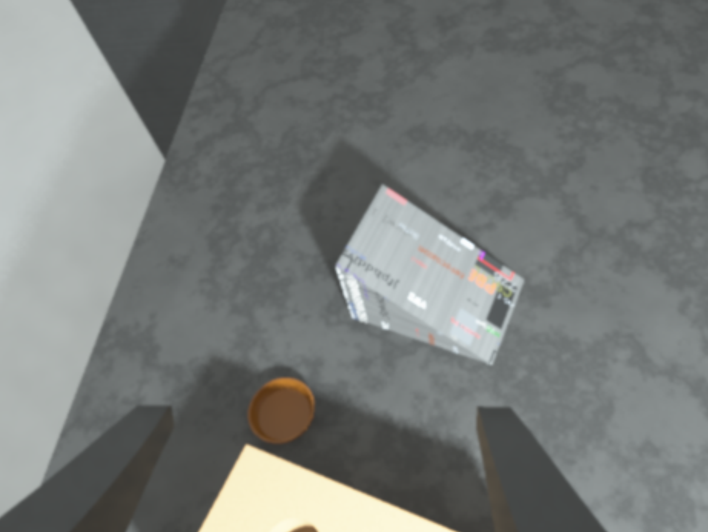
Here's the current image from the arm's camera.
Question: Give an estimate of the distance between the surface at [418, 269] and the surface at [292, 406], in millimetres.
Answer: Roughly 149 millimeters

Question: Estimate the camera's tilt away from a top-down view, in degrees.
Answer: Roughly 37 degrees

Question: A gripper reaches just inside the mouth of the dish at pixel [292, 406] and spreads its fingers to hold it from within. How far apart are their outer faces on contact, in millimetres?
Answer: Roughly 50 millimeters

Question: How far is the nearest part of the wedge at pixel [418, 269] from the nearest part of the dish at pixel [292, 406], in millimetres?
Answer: Roughly 75 millimeters

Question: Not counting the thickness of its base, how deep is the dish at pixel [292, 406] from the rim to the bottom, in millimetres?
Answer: Roughly 9 millimeters

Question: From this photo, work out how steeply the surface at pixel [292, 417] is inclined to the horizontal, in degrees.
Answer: Roughly 0 degrees

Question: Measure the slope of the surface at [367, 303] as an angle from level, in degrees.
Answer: Roughly 90 degrees

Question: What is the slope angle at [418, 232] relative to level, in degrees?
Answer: Roughly 32 degrees

